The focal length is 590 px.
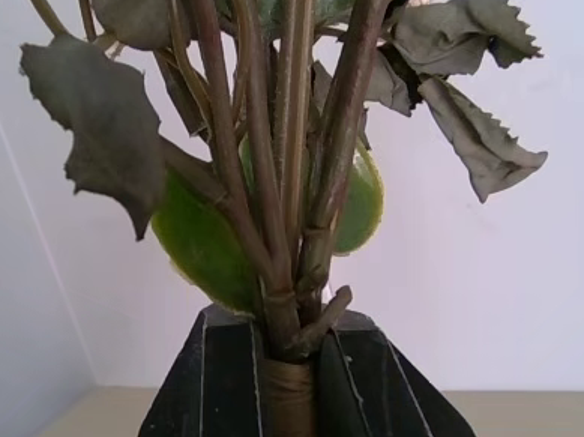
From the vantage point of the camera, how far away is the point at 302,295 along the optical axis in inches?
3.35

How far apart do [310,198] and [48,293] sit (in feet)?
2.739

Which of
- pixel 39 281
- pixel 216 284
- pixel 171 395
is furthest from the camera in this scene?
pixel 39 281

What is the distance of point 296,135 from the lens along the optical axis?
81mm

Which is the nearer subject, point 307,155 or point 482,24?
point 307,155

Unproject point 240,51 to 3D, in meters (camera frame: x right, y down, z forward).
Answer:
(-0.007, -0.023, 0.083)

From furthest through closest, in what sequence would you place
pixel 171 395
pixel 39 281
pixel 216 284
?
pixel 39 281
pixel 216 284
pixel 171 395

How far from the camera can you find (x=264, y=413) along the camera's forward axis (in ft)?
0.215

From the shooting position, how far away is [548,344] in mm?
549

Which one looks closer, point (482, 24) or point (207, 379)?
point (207, 379)

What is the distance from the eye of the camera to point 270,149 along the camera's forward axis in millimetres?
81

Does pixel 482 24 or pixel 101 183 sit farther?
pixel 482 24

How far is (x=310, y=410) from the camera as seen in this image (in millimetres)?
83

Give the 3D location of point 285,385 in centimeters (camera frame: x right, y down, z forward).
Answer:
(-0.1, 2.3, 8.2)

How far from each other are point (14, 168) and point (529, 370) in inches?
26.43

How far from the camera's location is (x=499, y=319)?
0.559 meters

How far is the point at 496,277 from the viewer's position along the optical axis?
54.9 centimetres

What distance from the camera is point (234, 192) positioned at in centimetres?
8.1

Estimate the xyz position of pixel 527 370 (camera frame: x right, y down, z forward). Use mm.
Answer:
(217, 141, 564)

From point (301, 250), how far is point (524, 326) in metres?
0.520
